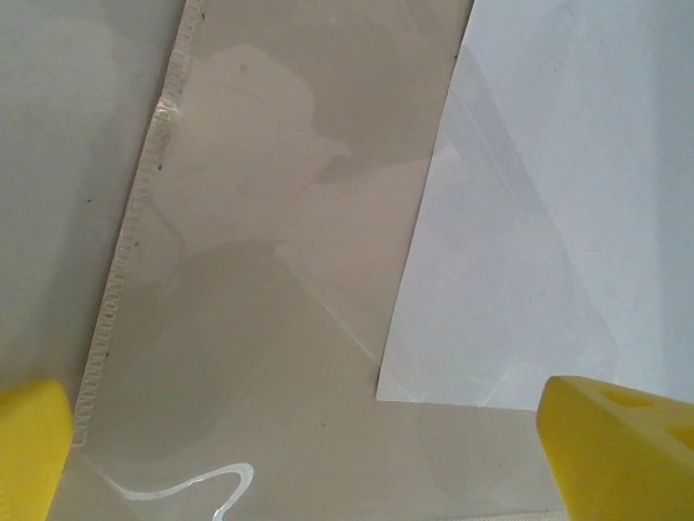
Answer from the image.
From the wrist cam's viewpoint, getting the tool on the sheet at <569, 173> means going up.
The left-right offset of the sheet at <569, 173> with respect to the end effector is 3.5 in right.
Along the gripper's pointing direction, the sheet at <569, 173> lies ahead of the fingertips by 3.3 in.
